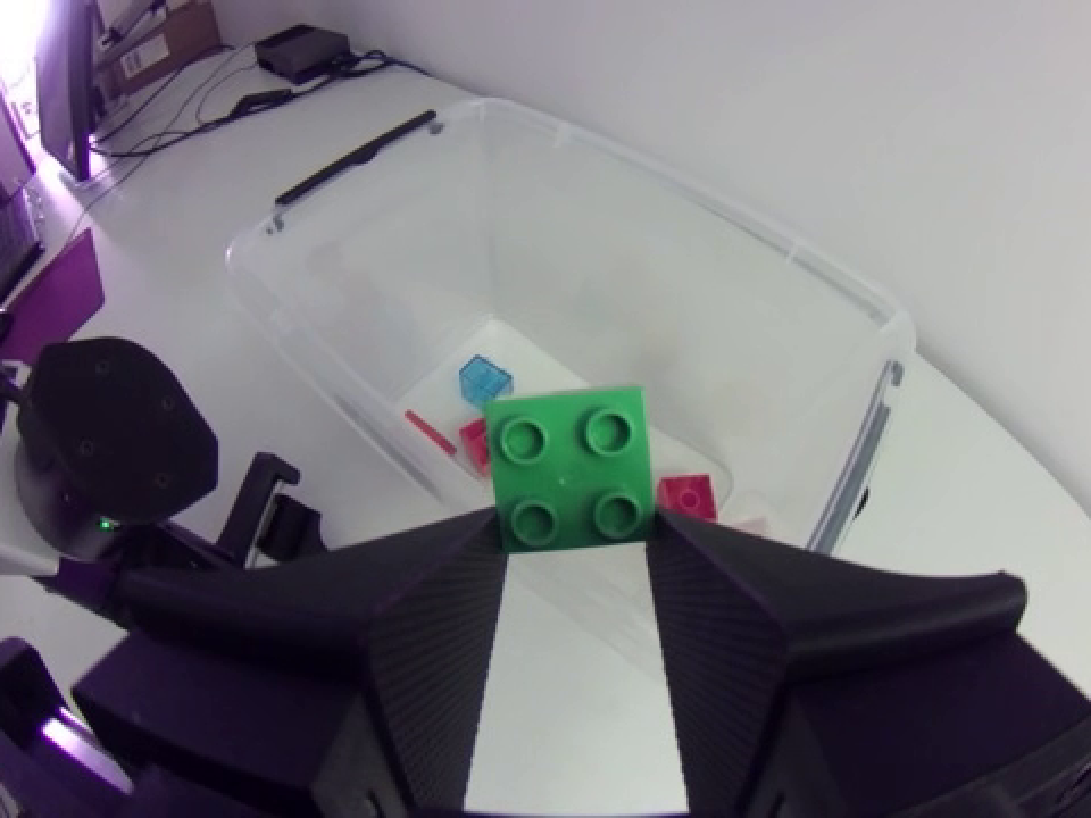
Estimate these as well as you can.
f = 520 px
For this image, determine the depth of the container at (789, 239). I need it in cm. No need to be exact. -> 22 cm
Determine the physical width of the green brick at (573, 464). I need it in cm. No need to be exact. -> 3 cm
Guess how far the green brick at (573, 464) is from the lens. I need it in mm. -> 102 mm
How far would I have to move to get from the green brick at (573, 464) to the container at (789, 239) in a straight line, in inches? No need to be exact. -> 7 in
